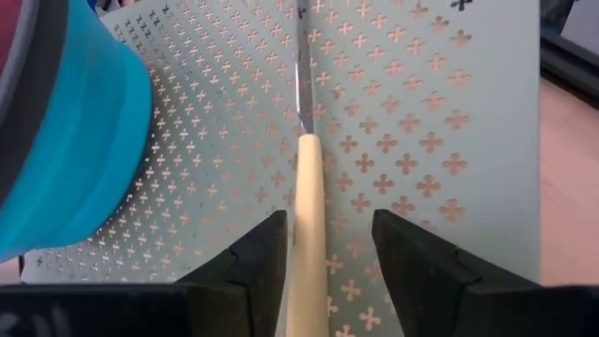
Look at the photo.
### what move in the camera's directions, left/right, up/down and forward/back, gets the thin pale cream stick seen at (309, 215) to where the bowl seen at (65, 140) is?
Left: 10.4 centimetres, up: 3.0 centimetres, forward: 1.4 centimetres

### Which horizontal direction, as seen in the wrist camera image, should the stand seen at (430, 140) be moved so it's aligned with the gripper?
Left

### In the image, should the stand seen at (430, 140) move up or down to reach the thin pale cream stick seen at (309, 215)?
Down

